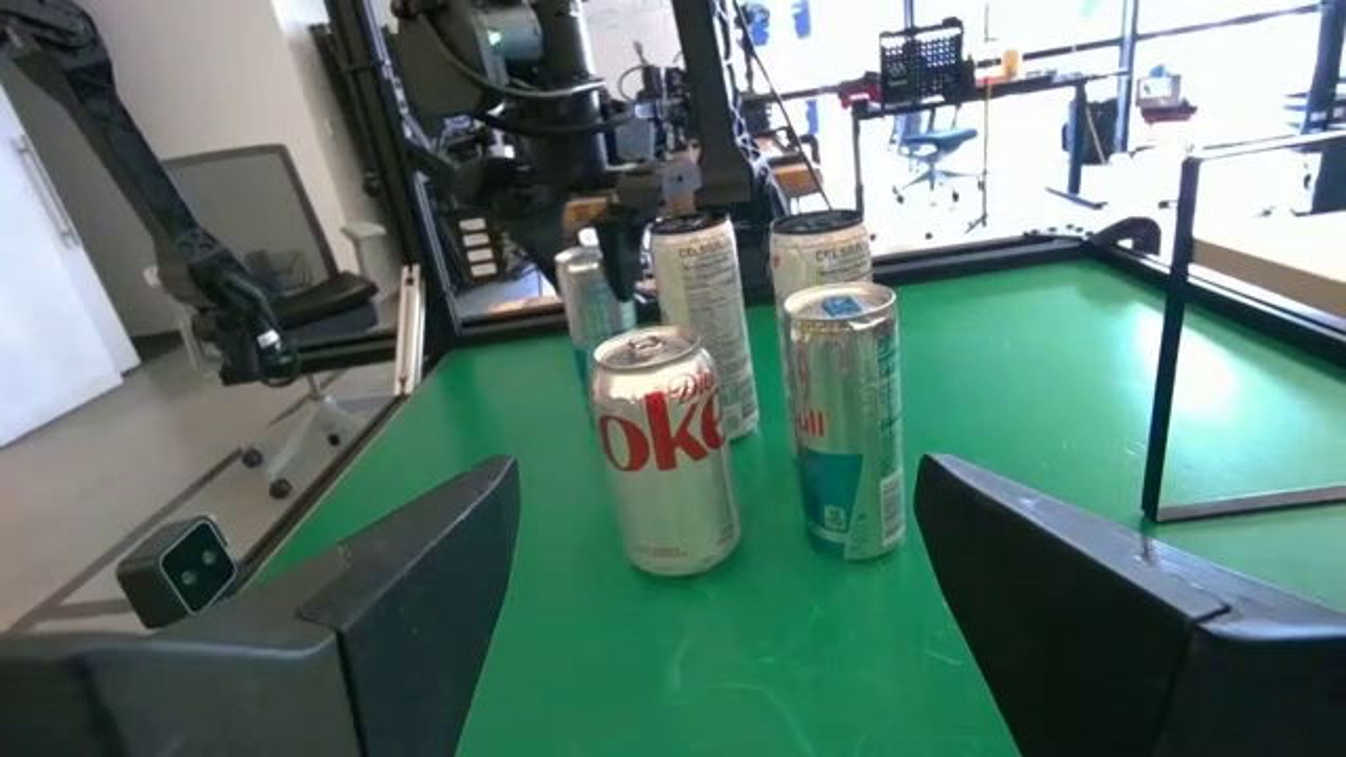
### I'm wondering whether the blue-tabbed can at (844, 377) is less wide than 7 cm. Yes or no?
Yes.

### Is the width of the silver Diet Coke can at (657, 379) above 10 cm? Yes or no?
No.

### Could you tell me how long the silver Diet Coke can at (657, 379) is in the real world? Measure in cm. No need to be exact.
13 cm.

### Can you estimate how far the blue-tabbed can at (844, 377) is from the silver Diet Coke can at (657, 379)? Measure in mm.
88 mm.

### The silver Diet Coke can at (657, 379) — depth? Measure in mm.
330 mm.

